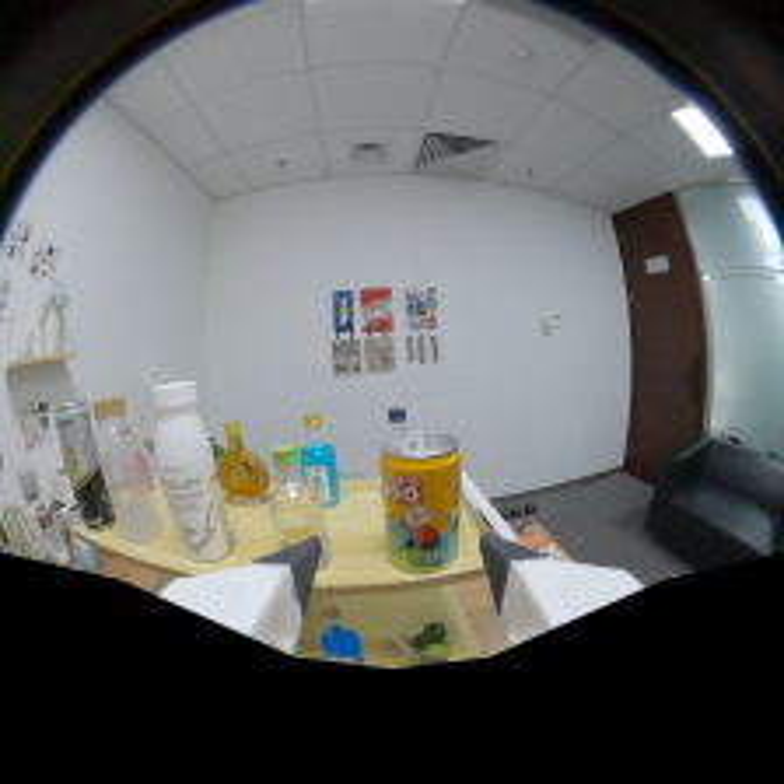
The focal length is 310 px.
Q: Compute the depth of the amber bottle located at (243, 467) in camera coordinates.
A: 0.299 m.
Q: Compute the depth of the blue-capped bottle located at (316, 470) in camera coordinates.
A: 0.292 m.
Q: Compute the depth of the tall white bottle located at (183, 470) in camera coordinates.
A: 0.181 m.
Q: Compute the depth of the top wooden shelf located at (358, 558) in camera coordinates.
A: 0.216 m.
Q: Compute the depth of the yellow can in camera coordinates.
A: 0.182 m.
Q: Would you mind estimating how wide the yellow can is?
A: 0.048 m.
